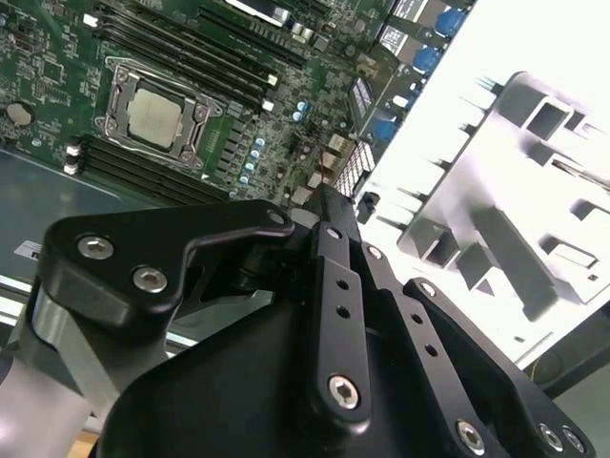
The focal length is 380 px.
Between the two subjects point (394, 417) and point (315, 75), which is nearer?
point (394, 417)

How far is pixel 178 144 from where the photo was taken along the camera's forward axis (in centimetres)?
34.2

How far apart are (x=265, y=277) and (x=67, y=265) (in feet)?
0.184

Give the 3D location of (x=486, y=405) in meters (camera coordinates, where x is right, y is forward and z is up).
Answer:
(0.046, 0.094, -0.045)

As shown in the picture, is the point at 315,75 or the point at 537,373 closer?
the point at 315,75

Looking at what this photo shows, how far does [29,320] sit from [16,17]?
0.330m

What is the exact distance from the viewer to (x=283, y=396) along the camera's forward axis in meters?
0.068

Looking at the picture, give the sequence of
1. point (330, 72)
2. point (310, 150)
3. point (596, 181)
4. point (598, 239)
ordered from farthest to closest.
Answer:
point (598, 239) → point (596, 181) → point (310, 150) → point (330, 72)

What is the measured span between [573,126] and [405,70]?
8.18 inches

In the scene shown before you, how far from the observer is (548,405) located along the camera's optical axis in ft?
0.291

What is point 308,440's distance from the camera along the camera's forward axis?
0.203 feet

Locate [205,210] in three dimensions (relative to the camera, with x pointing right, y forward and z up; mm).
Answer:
(-27, 102, 4)

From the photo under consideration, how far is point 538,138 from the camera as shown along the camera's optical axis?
347mm

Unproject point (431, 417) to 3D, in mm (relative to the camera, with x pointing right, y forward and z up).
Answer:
(24, 69, -35)

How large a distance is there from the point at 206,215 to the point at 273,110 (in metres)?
0.246

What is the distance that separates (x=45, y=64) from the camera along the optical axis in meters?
0.315

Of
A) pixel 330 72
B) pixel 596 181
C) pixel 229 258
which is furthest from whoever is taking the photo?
pixel 596 181

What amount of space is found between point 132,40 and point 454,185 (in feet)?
1.041

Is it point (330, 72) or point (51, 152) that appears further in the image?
point (51, 152)

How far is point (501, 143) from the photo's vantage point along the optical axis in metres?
0.351

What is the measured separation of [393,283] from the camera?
116mm

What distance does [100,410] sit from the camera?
67 mm

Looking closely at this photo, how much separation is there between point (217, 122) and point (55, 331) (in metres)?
0.286
